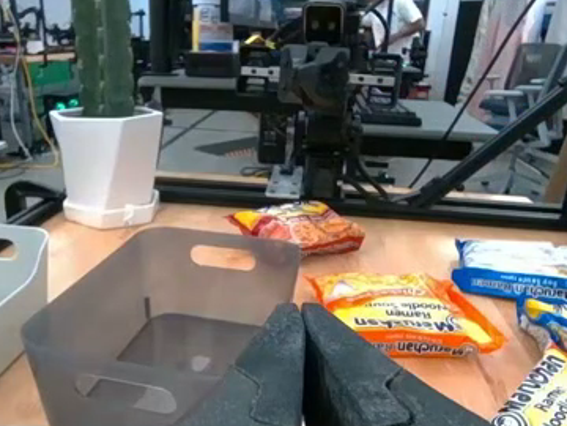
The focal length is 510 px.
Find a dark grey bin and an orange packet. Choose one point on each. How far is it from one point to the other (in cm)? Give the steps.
Dark grey bin: at (137, 338), depth ≈ 42.8 cm
Orange packet: at (411, 313), depth ≈ 41.9 cm
Difference in the image plane ≈ 22.8 cm
Depth difference = 42.8 - 41.9 = 0.9 cm
Straight-line distance = sqrt(difference in the image plane^2 + depth difference^2) = sqrt(22.8^2 + 0.9^2) = 22.8 cm
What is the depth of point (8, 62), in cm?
455.8
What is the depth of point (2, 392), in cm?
35.6
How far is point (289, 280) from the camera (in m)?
0.43
